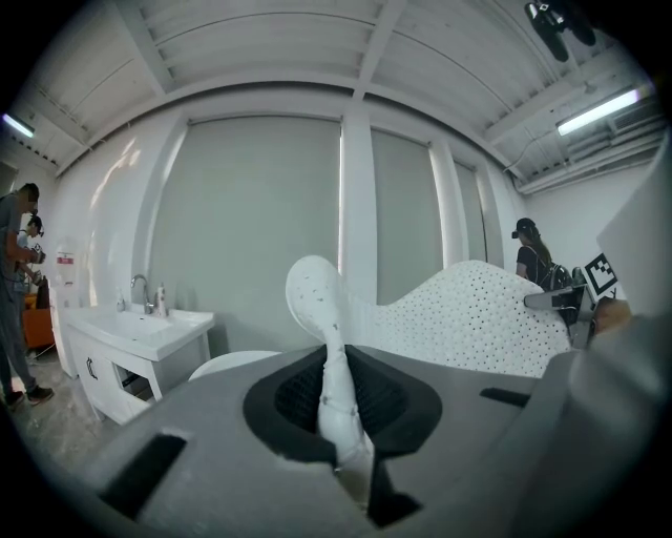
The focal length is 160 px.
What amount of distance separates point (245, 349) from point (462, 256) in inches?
72.95

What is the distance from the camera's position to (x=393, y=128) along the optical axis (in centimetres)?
125.6

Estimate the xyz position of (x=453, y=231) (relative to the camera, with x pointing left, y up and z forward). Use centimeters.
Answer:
(-106.9, 33.6, 124.4)

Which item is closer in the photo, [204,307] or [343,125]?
[204,307]

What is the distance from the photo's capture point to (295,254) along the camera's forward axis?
1.056 m

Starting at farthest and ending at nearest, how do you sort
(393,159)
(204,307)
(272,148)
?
(393,159)
(272,148)
(204,307)

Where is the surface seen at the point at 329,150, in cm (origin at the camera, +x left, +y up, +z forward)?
(5.9, 98.1, 114.5)

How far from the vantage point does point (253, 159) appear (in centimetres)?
102.1

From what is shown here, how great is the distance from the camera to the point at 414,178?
52.13 inches

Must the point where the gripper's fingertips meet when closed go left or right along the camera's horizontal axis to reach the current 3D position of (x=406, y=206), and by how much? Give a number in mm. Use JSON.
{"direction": "right", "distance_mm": 616}

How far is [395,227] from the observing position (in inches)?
49.16

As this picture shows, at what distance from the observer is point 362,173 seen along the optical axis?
1.069m

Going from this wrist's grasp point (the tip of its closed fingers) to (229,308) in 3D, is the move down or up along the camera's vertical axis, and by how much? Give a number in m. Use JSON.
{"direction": "down", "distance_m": 0.220}

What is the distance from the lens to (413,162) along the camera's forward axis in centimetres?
133.7

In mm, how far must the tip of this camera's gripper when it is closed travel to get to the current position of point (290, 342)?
1063

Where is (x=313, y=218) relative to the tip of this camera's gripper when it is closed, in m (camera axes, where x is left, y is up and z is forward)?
(0.171, 0.412, 0.982)

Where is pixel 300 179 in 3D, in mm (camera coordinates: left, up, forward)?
(267, 673, 1089)

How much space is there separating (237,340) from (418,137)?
8.237 ft

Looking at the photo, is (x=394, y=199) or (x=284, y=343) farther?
(x=394, y=199)

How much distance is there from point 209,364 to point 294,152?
147.6cm

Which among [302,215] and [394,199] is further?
[394,199]

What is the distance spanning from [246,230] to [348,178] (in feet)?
2.644

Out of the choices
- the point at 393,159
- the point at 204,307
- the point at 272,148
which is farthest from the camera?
the point at 393,159

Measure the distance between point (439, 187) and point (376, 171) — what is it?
703mm

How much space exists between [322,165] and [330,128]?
0.454 metres

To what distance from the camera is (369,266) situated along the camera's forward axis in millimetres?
1019

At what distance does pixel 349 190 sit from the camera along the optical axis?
40.80 inches
